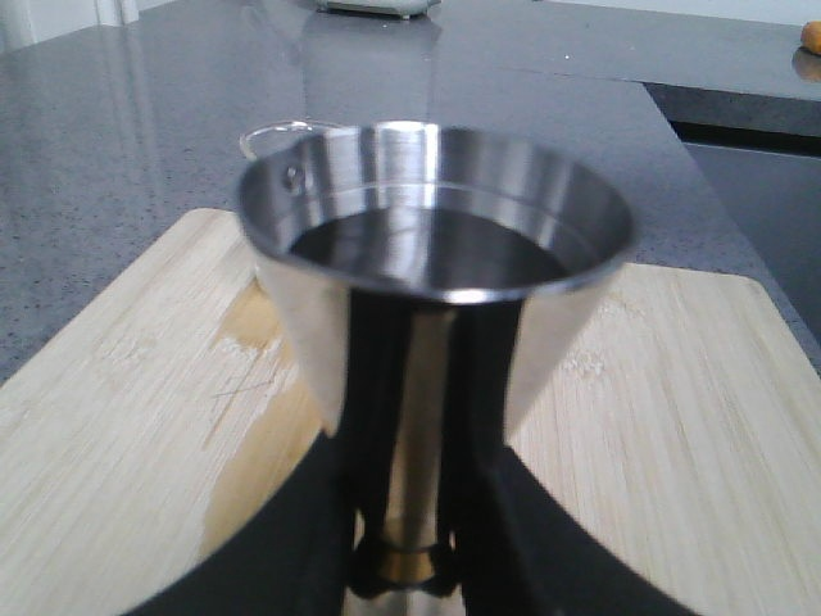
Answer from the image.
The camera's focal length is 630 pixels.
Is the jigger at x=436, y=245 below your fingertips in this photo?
no

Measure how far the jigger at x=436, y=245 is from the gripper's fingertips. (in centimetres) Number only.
4.2

